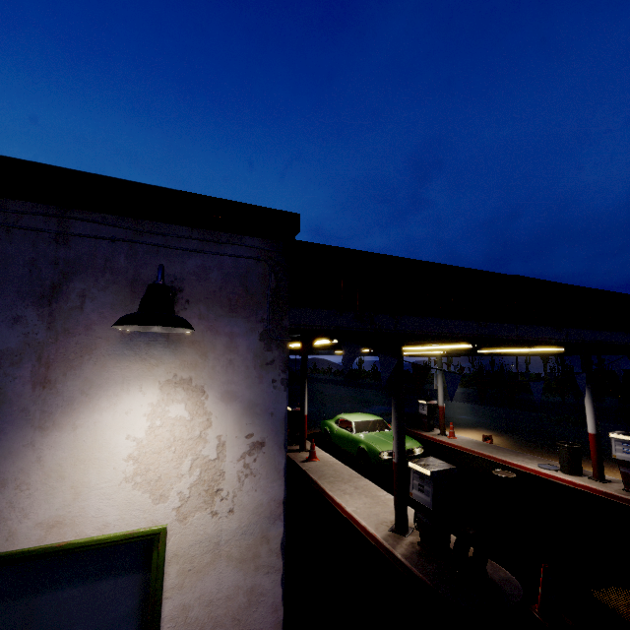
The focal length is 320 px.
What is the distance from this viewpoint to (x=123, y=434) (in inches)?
88.2

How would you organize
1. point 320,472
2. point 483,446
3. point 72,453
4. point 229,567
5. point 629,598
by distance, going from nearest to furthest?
point 72,453 < point 229,567 < point 629,598 < point 320,472 < point 483,446

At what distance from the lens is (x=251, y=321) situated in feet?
8.84

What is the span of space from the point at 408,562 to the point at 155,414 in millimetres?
5634

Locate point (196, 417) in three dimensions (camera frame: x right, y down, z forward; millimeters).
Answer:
(-916, 795, 2434)

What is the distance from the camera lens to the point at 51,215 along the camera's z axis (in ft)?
7.30

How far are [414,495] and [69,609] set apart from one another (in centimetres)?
567

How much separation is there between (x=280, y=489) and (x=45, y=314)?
7.13 feet

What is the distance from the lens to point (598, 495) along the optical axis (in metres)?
8.95

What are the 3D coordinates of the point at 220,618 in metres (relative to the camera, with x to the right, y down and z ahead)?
(-0.70, 2.24, 2.32)

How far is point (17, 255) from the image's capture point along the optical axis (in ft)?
7.02

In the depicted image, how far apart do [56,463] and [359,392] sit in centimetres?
3843

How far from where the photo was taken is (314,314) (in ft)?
9.61

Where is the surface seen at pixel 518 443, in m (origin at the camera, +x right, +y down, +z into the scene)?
(9.28, 5.86, 14.38)

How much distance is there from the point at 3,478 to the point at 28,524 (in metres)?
0.33

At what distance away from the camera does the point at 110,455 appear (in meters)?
2.20

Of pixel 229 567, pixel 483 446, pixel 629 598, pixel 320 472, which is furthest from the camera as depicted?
pixel 483 446

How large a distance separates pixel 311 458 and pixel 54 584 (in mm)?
9865

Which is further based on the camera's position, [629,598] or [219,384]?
[629,598]

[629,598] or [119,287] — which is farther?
[629,598]

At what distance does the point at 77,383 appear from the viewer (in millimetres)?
2176

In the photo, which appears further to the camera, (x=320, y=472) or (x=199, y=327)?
(x=320, y=472)

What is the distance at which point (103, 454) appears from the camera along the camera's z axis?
2.18 m
